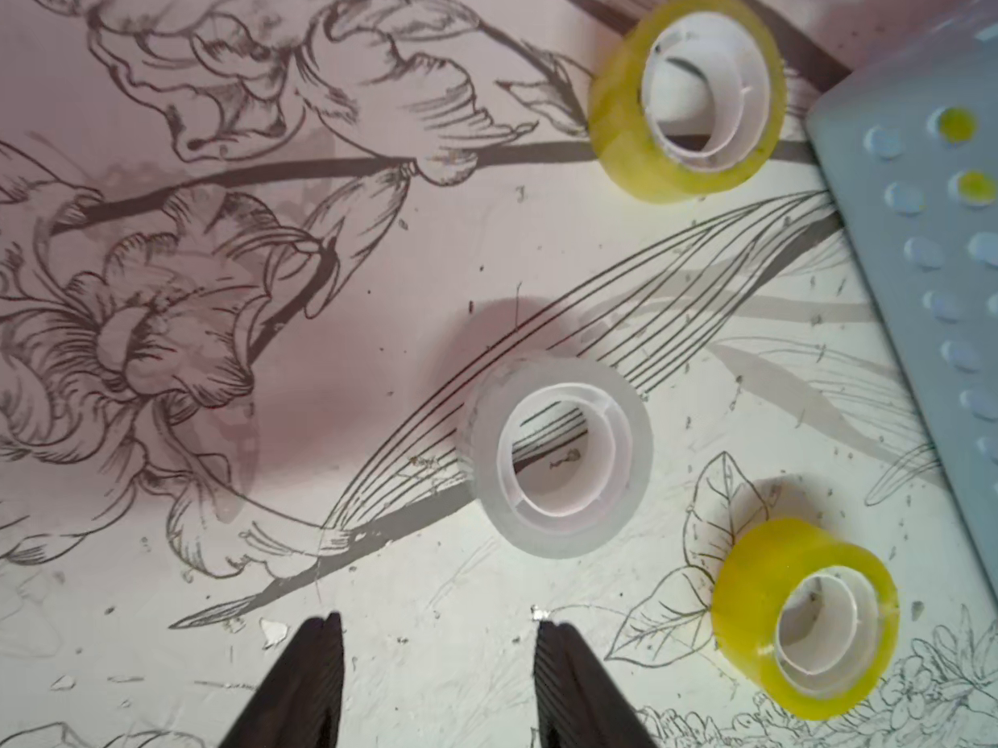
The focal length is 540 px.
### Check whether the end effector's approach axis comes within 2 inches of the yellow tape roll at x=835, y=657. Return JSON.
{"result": false}

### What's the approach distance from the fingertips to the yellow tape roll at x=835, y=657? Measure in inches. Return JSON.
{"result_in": 1.6}

